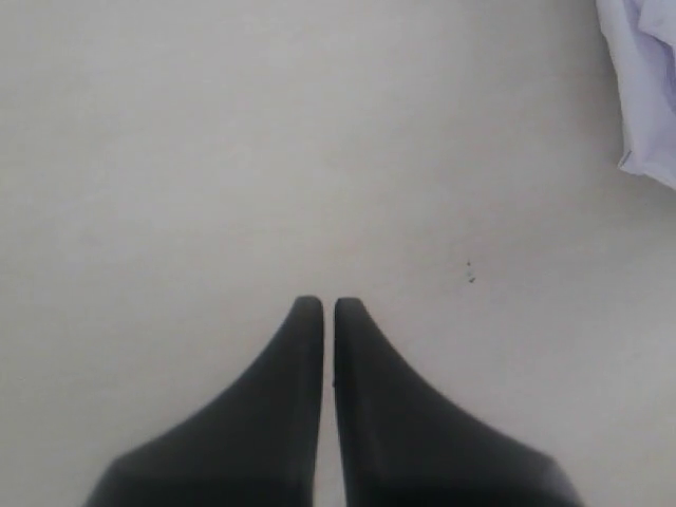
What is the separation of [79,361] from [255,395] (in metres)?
0.199

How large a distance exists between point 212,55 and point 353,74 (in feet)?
0.254

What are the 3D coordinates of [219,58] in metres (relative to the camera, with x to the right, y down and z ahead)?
(-0.062, -0.091, 0.278)

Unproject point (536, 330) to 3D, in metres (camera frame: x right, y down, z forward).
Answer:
(0.107, 0.054, 0.281)

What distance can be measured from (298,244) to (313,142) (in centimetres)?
5.7

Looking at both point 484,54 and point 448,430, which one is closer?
point 448,430

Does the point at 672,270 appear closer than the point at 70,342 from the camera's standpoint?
No

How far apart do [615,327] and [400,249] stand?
128 millimetres

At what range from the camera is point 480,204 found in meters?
0.291

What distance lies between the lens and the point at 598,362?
0.288 metres

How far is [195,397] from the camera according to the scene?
0.251m

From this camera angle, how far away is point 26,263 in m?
0.241

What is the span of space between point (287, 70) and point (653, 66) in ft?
0.745

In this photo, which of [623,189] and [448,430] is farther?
[623,189]

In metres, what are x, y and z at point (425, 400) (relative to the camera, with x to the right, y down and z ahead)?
(0.013, 0.026, 0.078)

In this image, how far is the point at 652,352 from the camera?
0.296 metres

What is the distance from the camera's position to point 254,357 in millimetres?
259

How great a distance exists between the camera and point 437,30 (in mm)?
309

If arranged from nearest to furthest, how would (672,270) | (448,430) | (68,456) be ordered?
(448,430) → (68,456) → (672,270)

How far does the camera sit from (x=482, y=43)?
1.011ft

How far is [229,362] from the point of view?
0.257m

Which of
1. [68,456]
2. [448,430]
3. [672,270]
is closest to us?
[448,430]

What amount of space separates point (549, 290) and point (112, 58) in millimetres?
259
